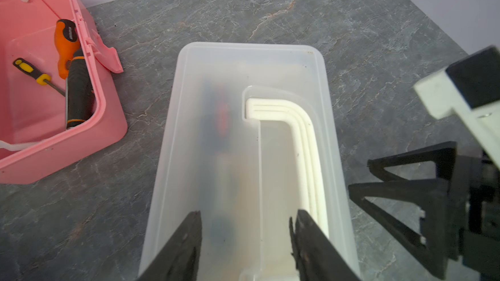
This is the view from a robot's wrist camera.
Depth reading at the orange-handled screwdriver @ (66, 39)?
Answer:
30.2 cm from the camera.
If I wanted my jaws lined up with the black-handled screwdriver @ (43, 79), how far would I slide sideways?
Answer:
Around 30.9 cm left.
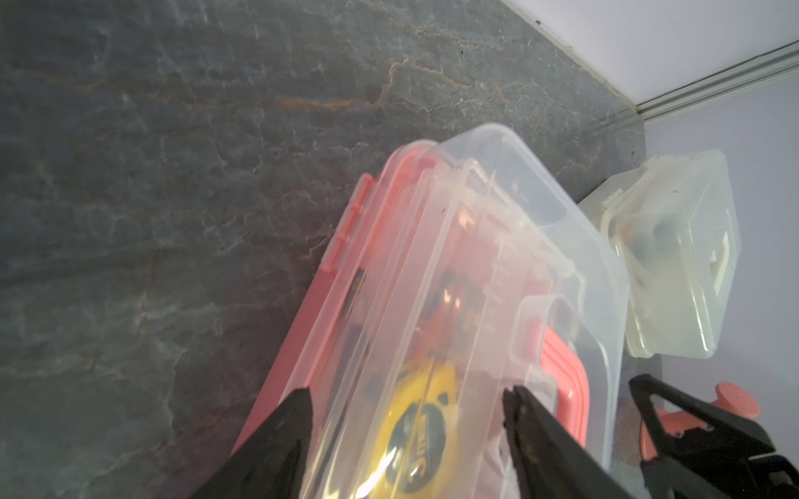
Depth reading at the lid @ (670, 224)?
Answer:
24.7 cm from the camera.
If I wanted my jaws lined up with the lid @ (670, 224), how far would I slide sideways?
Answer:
Around 23.6 cm right.
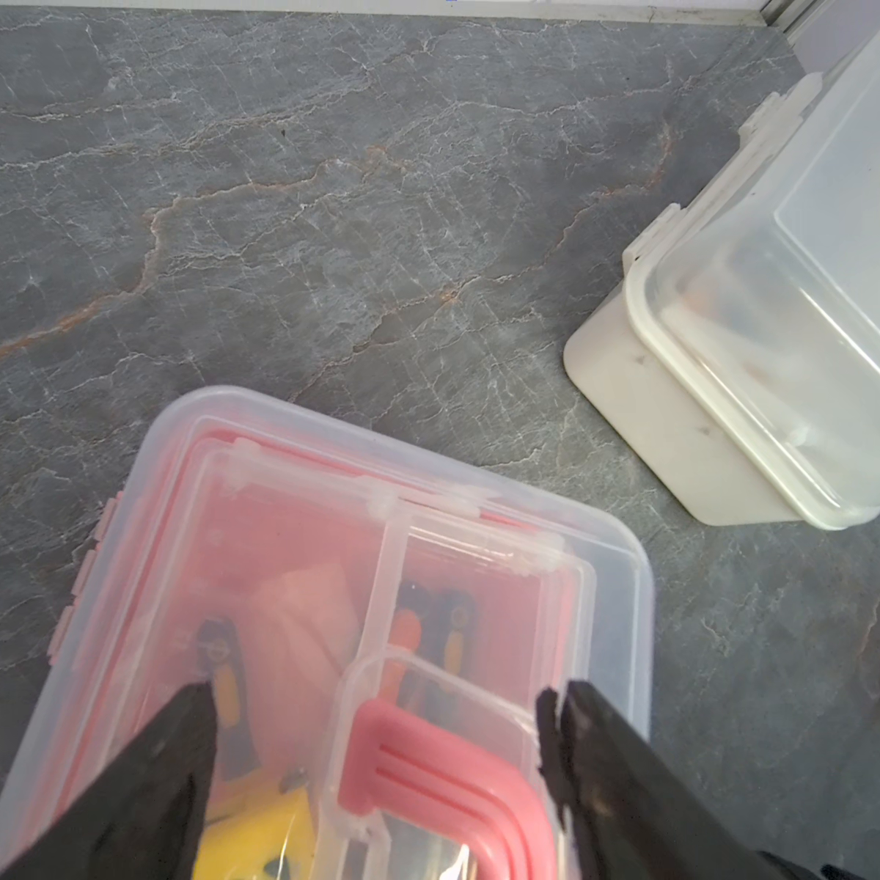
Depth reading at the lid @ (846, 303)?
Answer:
18.8 cm from the camera.
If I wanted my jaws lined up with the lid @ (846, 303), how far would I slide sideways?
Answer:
Around 18.0 cm right.
